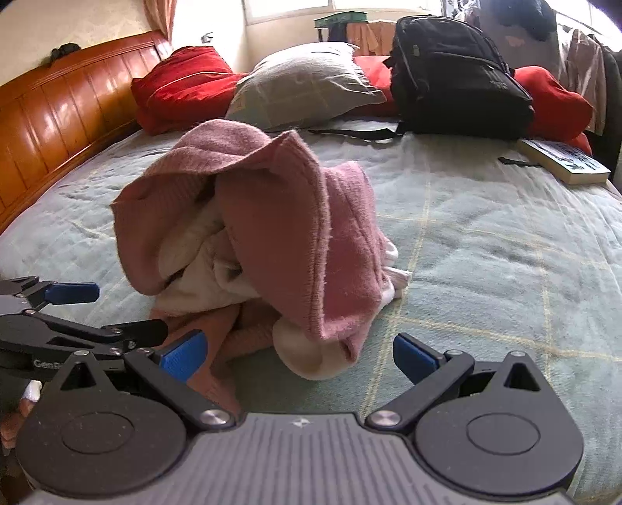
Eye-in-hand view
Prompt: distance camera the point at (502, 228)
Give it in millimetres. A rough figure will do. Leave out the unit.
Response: 306

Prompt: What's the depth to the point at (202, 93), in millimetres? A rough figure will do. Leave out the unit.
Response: 877

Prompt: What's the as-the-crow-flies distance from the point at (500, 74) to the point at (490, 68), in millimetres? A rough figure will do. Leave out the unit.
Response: 27

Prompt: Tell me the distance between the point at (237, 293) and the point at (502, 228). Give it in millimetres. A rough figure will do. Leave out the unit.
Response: 328

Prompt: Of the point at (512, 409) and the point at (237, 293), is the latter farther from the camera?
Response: yes

